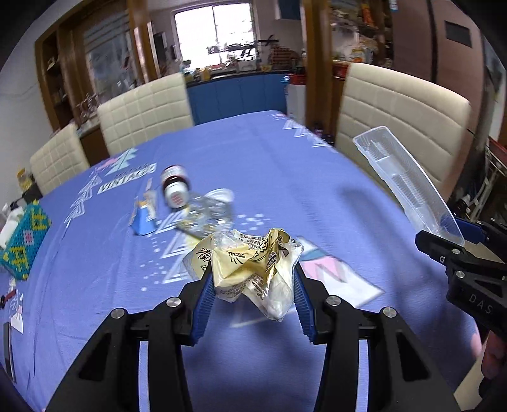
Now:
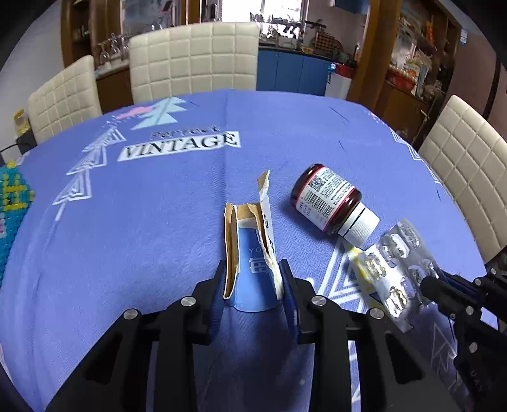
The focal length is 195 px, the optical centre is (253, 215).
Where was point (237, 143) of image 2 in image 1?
[153, 170]
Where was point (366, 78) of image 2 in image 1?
[317, 79]
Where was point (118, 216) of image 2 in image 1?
[96, 216]
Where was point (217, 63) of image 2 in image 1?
[159, 114]
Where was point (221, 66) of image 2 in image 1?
[163, 115]
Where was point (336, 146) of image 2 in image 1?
[212, 152]
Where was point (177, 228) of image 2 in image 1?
[117, 214]
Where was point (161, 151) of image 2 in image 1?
[117, 184]
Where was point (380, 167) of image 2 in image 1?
[244, 154]
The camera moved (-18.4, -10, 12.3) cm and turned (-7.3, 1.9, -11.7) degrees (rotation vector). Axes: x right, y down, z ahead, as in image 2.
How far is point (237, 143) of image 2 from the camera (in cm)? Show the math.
In image 1: (153, 170)
Lens distortion: too large to triangulate
Depth ≈ 23.3 cm
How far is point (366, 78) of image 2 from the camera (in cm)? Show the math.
In image 1: (317, 79)
Lens distortion: too large to triangulate
Depth ≈ 124.0 cm
